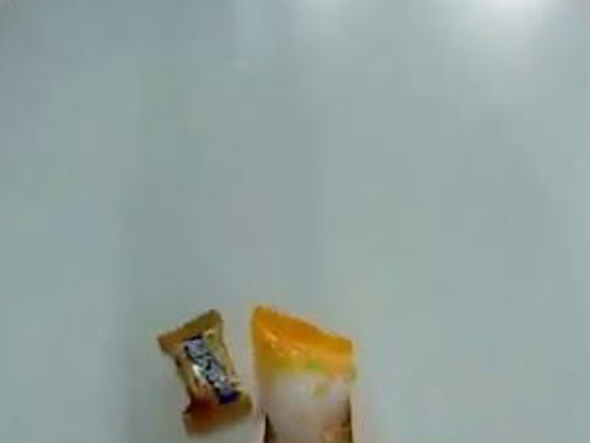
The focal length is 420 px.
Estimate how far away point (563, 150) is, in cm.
23.0
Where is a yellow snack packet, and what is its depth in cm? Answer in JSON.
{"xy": [305, 365], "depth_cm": 13.7}
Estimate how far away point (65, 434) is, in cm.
13.9
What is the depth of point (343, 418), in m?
0.129
